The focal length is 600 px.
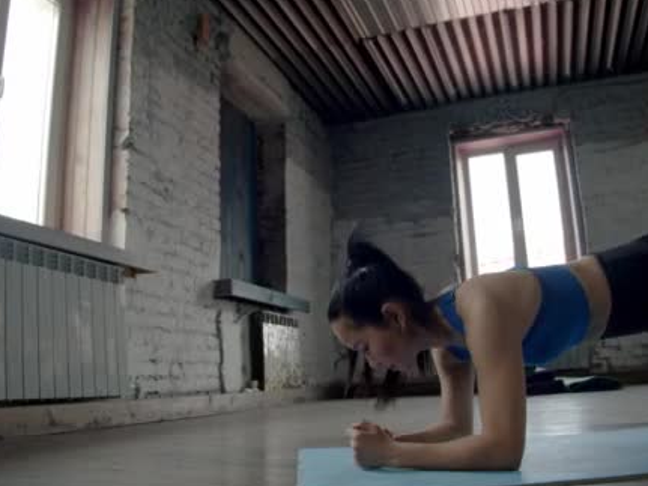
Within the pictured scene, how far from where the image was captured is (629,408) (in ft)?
9.52

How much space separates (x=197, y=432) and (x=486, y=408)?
171 cm

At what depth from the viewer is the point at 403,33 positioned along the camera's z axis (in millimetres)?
5231

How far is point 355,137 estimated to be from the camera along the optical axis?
7.10m

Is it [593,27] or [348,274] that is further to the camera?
[593,27]

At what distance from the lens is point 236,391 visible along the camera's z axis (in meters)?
4.35

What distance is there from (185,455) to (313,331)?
4.36 metres

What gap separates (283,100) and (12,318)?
383 centimetres

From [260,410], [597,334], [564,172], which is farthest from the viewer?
[564,172]

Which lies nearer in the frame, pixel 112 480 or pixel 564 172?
pixel 112 480

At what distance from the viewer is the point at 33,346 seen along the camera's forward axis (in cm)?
253

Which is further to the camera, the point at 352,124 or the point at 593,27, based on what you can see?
the point at 352,124

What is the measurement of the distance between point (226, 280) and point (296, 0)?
2.19 meters

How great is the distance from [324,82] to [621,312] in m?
5.04

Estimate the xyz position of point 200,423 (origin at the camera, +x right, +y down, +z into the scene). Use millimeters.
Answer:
(-638, 932, 3089)

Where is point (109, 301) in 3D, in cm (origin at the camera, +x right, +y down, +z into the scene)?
(-110, 30, 304)

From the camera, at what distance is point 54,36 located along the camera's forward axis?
3.38 m

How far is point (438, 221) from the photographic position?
21.4ft

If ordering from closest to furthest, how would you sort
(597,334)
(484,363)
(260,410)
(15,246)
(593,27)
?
(484,363) < (597,334) < (15,246) < (260,410) < (593,27)

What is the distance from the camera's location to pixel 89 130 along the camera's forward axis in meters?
3.37

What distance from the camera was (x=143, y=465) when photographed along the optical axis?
156 centimetres

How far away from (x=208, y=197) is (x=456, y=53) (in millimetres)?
2903

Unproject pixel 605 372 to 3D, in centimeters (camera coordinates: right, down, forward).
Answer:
(267, 123, 580)
